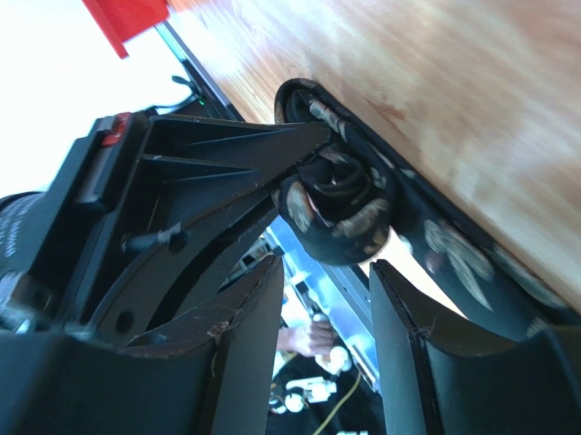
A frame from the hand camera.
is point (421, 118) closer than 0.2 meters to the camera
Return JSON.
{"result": true}
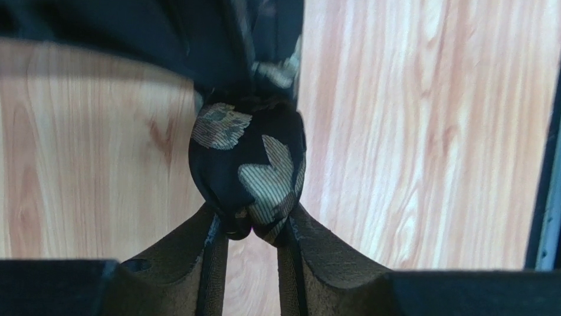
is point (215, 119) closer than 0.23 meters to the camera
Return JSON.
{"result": true}
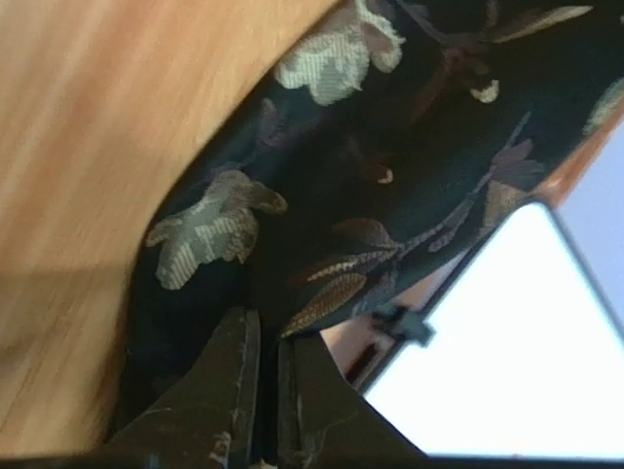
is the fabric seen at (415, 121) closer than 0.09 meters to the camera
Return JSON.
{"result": false}
